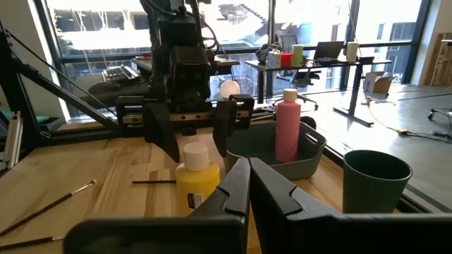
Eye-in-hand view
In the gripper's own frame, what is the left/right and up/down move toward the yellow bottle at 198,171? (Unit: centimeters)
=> 4 centimeters left / 8 centimeters down
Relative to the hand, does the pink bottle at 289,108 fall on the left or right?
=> right
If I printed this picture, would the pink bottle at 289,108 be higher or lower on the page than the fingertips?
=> higher
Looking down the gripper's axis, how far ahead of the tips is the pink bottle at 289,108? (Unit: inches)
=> 14 inches
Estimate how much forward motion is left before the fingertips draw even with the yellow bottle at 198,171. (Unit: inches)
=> 5 inches
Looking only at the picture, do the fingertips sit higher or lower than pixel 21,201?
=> higher
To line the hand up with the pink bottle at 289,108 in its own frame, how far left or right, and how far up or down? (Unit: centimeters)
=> 11 centimeters right / 7 centimeters down
